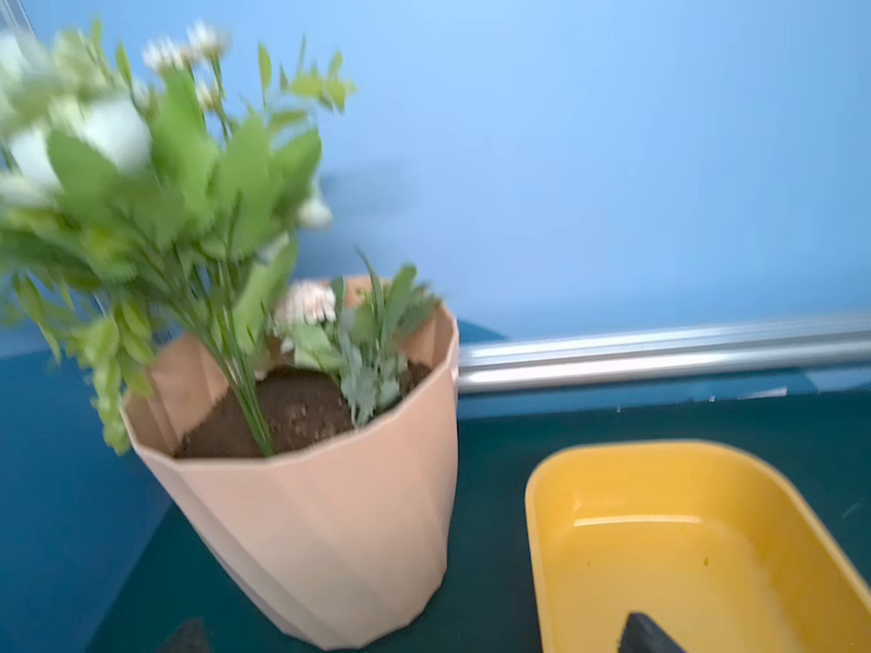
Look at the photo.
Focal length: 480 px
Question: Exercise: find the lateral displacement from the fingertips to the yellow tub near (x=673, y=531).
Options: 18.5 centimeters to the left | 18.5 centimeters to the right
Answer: 18.5 centimeters to the right

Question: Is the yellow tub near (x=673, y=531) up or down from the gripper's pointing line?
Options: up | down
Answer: down

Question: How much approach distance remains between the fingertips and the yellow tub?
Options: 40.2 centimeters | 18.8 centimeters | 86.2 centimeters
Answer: 18.8 centimeters

